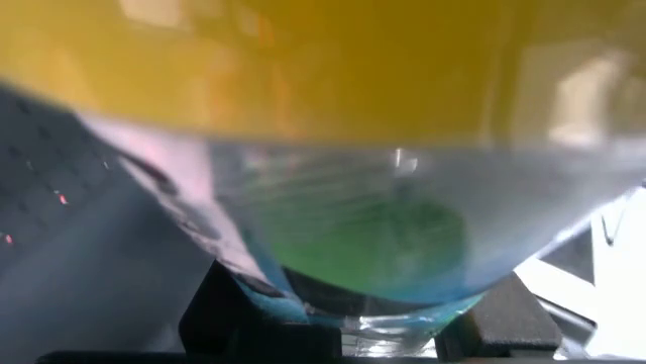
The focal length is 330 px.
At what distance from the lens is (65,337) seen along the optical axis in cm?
24.0

